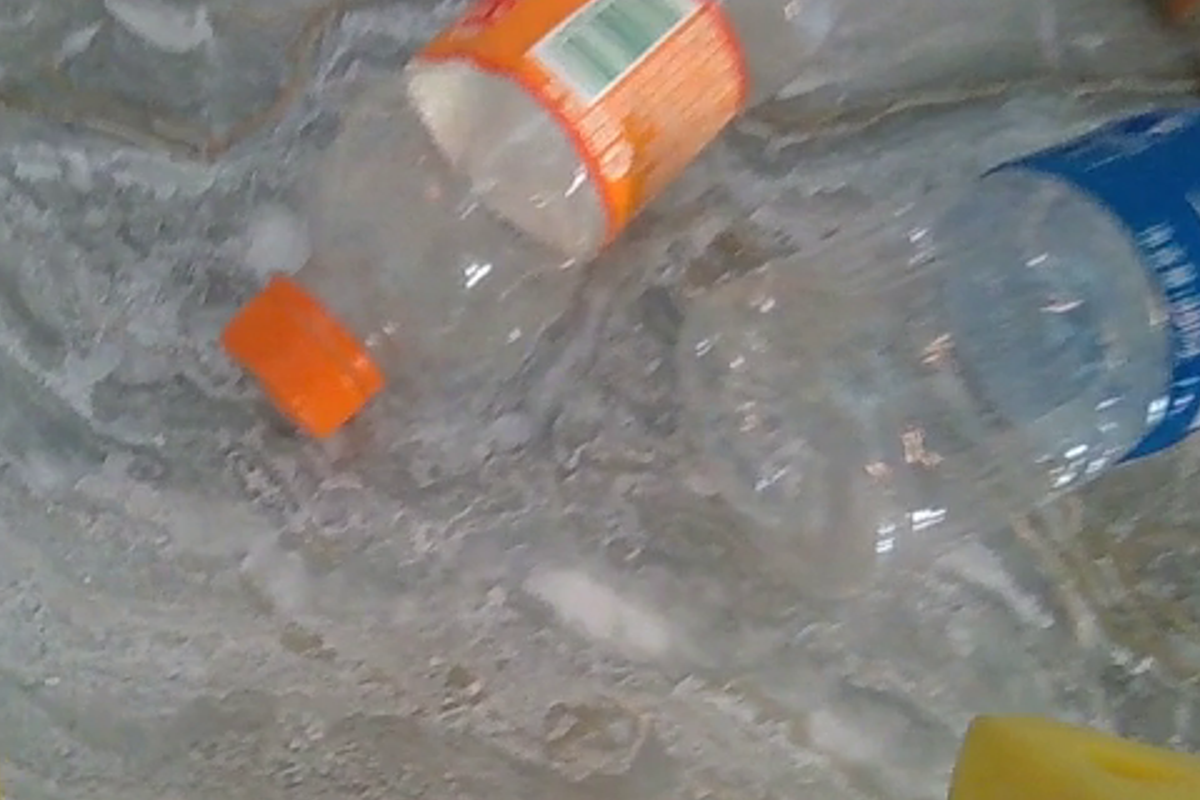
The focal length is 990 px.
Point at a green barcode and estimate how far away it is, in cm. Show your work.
Position in the image: (608, 38)
Edges: (590, 2), (641, 57)
Size in pixels = sqrt((641 - 590)^2 + (57 - 2)^2) = 75 px
Actual size: about 1.5 cm
Depth = focal length * actual size / size in pixels = 990 * 1.5 / 75 = 19.8 cm
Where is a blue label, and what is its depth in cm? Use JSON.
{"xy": [1163, 171], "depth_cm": 18.5}
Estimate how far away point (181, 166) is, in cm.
23.5
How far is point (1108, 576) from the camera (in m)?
0.22
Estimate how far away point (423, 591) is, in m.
0.21
